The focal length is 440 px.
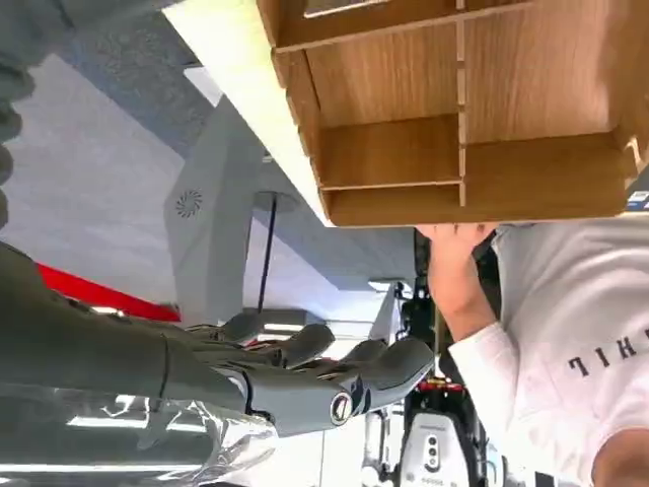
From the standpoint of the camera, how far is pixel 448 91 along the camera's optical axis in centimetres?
28.8

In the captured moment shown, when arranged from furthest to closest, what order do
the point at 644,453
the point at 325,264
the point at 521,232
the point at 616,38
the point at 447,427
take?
1. the point at 325,264
2. the point at 447,427
3. the point at 521,232
4. the point at 644,453
5. the point at 616,38

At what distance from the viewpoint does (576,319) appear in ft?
2.633

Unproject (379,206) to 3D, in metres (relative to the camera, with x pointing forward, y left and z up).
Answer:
(0.317, -0.039, 0.026)

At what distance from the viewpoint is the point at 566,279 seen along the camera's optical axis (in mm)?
829

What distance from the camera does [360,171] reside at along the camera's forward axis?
0.305 m

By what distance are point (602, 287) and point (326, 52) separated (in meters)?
0.738

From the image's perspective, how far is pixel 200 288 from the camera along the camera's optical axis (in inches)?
46.79

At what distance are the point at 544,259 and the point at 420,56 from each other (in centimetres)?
71.3

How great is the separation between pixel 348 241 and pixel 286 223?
484 millimetres

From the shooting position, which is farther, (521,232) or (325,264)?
(325,264)

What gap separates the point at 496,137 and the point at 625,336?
646mm

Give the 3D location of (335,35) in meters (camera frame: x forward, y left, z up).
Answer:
(0.230, -0.005, 0.109)

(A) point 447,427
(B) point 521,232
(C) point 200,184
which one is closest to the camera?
(B) point 521,232

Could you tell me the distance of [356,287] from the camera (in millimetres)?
4391

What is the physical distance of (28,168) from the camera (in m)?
2.398

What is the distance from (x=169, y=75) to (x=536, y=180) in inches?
60.17

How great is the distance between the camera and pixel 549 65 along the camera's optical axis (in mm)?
265

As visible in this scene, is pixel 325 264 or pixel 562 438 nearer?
pixel 562 438

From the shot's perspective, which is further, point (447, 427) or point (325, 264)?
point (325, 264)

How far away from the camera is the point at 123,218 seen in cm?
304.6

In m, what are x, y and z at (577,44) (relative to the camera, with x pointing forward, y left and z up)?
(0.254, -0.142, 0.112)

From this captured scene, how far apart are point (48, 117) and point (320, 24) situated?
207.9 cm
